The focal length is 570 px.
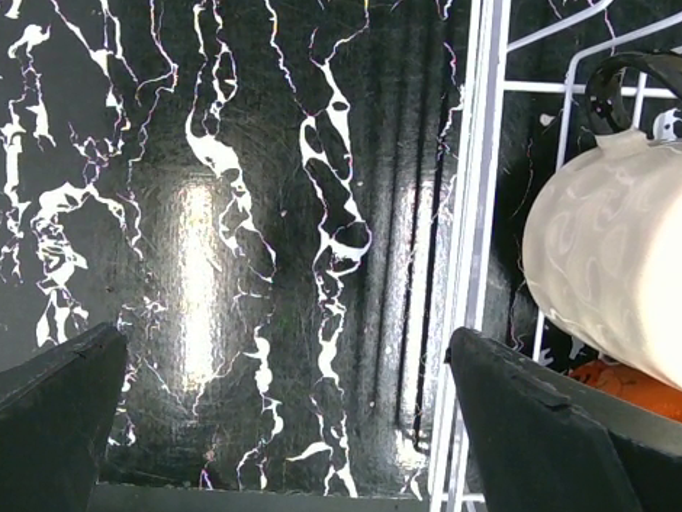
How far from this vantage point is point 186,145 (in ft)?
0.881

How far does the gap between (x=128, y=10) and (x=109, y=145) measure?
63mm

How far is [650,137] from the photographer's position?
0.277 meters

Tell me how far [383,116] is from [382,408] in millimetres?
145

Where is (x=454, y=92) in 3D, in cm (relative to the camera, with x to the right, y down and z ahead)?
(5.3, -7.7, 27.1)

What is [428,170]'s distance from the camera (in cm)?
27.5

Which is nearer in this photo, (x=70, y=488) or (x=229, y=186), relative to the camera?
(x=70, y=488)

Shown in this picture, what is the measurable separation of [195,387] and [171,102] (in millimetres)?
143

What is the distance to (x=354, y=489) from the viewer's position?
294 mm

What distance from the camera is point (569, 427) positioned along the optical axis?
0.297 ft

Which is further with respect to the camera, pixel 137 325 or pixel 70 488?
pixel 137 325

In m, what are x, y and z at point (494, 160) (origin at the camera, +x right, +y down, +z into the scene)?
(0.042, -0.027, 0.162)

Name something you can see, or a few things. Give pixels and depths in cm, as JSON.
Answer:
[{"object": "black marble table", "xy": [195, 203], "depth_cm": 27.2}]

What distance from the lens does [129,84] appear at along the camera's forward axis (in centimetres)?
26.4

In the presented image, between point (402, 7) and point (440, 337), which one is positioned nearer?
point (402, 7)

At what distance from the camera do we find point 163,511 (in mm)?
301

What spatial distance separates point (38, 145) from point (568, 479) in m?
0.268

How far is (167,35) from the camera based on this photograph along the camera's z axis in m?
0.262
